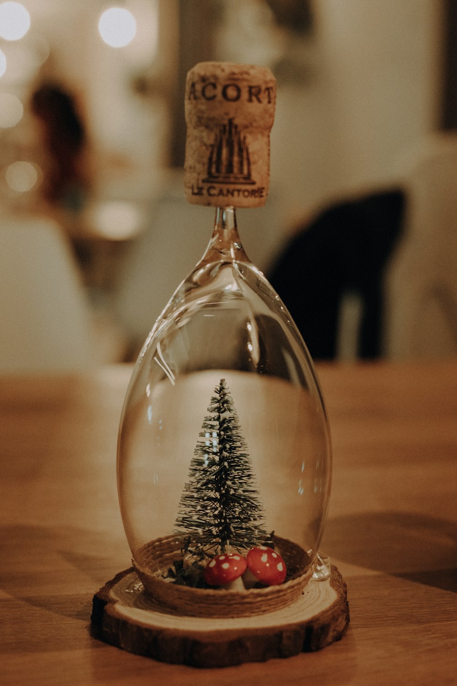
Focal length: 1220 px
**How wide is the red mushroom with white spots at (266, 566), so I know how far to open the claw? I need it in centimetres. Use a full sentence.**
The width of the red mushroom with white spots at (266, 566) is 1.5cm.

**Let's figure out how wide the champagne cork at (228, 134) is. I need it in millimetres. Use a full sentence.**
A grasp on the champagne cork at (228, 134) requires a jaw opening of about 28mm.

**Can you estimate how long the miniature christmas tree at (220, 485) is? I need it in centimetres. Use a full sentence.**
The longest measurement of the miniature christmas tree at (220, 485) is around 6.1cm.

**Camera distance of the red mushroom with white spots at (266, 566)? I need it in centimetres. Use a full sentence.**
The red mushroom with white spots at (266, 566) appears at a camera distance of 42.3cm.

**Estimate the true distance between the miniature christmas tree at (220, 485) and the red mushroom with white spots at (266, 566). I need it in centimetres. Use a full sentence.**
The direct distance between the miniature christmas tree at (220, 485) and the red mushroom with white spots at (266, 566) works out to 3.3cm.

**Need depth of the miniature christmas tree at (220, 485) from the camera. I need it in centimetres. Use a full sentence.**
The miniature christmas tree at (220, 485) lies at roughly 43.4cm from the camera.

